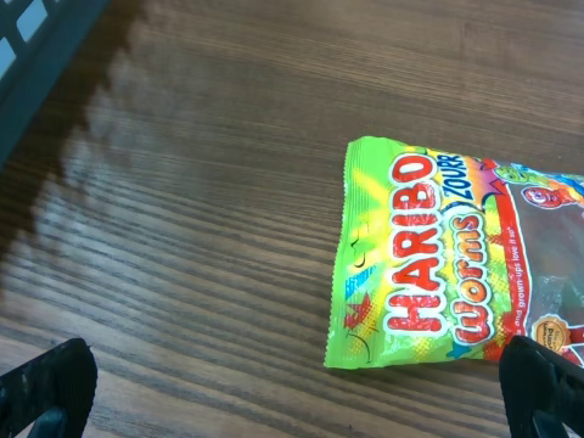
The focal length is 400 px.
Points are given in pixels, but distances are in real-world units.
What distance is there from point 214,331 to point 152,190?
0.301 feet

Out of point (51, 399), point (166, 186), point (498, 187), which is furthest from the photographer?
point (166, 186)

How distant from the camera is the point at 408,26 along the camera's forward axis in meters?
0.320

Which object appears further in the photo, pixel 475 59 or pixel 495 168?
pixel 475 59

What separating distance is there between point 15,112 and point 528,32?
38.5 centimetres

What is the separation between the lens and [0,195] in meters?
0.225

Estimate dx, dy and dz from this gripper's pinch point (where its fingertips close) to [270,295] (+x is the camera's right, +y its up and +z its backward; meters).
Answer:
(-0.012, -0.006, -0.113)

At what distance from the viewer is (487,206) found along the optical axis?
0.652ft

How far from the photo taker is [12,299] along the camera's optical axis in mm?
199

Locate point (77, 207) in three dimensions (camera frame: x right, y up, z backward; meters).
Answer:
(-0.121, 0.007, -0.225)

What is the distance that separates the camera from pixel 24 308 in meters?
0.198

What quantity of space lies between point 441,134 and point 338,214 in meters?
0.098

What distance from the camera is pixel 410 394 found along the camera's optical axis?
0.622ft

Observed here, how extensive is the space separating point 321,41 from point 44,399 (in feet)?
0.960

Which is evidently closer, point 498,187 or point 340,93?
point 498,187

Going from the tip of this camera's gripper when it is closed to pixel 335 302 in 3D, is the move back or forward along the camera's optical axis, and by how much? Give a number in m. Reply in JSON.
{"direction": "forward", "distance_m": 0.100}

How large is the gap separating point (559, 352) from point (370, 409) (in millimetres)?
89

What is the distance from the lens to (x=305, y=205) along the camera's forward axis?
23.5 centimetres

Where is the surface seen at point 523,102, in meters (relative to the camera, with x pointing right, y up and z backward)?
(0.172, 0.086, -0.287)

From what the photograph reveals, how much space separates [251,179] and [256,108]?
57 millimetres

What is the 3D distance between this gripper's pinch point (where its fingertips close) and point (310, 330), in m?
0.109

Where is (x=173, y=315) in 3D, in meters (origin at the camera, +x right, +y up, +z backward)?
(-0.060, -0.049, -0.200)

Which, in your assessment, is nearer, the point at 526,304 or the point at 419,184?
the point at 526,304

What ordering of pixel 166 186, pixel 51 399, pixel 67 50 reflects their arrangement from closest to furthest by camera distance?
pixel 51 399, pixel 166 186, pixel 67 50

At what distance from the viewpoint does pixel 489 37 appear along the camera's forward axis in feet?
1.051

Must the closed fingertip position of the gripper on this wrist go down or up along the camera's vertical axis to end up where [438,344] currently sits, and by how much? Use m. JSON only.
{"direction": "down", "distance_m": 0.022}

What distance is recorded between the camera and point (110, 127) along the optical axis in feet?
0.828
